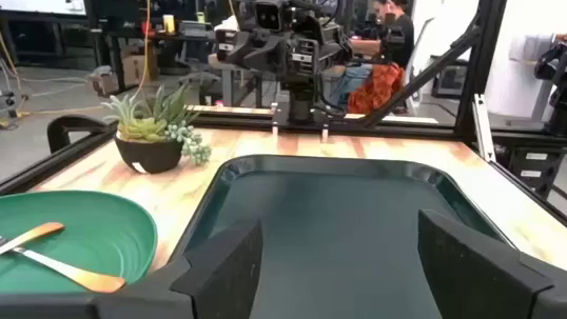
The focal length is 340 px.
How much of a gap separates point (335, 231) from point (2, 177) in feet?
8.72

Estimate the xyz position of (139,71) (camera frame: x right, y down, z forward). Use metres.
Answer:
(-1.926, -1.192, 4.750)

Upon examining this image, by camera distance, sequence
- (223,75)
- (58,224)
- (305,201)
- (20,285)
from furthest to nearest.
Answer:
(223,75) > (305,201) > (58,224) > (20,285)

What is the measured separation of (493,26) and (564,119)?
0.923ft

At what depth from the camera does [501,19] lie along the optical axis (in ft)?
2.12

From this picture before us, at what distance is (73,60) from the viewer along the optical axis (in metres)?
4.92

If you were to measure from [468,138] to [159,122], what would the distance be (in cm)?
63.0

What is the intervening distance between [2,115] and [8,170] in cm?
128.9

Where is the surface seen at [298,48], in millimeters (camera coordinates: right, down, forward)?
(25, -174, 540)

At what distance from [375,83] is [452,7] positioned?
3295mm

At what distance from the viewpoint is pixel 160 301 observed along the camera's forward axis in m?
0.05

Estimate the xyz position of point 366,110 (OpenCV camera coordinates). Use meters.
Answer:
(0.606, -0.360, 2.457)

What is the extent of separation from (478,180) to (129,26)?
4306 mm

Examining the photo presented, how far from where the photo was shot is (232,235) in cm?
8.7

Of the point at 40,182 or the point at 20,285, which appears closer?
the point at 20,285

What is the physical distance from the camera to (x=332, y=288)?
0.32 meters

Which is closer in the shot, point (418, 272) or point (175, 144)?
point (418, 272)

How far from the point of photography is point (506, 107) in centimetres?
416.4

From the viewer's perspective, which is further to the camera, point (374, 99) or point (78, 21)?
point (78, 21)

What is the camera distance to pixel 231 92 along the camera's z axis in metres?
2.11

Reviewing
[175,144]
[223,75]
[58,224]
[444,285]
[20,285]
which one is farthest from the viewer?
[223,75]

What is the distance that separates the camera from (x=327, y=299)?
12.22 inches

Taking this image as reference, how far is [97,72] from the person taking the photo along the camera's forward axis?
4277 mm
